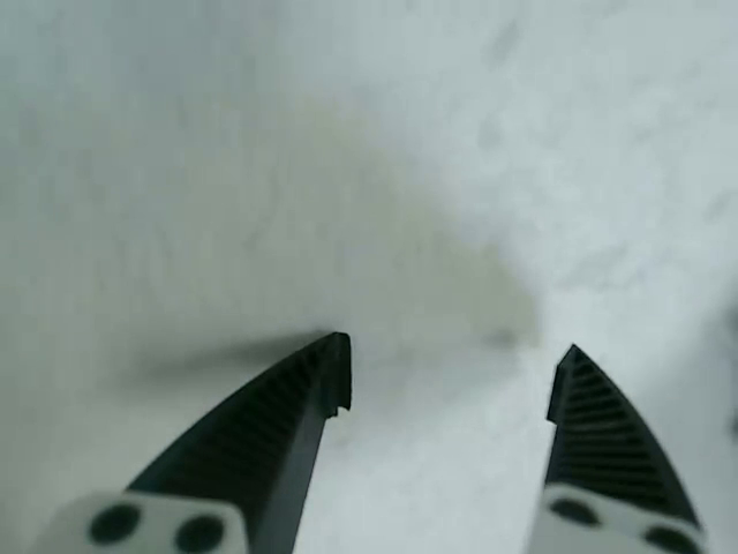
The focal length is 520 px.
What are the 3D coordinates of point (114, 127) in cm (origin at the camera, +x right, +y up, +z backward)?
(-5.2, 3.0, -11.1)

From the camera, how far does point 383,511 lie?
5.12 inches

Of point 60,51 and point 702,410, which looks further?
point 702,410

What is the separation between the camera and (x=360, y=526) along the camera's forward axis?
130 millimetres

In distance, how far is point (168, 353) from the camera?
0.386 feet

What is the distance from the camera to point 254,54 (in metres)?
0.11

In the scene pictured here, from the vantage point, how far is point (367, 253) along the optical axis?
122mm

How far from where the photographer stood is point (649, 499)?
0.260 ft

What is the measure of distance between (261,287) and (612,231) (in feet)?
0.28

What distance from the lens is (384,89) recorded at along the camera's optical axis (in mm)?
118

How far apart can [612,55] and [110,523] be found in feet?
0.45

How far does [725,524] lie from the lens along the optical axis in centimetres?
14.5

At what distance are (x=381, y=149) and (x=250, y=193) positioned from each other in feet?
0.10

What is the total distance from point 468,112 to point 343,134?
0.03m

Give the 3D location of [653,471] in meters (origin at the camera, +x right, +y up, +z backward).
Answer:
(0.046, -0.032, -0.084)

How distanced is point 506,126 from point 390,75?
30 millimetres

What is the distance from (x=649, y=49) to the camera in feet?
0.41

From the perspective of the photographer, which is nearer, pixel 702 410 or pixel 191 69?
pixel 191 69

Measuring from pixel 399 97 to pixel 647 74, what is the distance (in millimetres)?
61

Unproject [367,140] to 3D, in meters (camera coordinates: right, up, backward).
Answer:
(0.001, 0.030, -0.119)
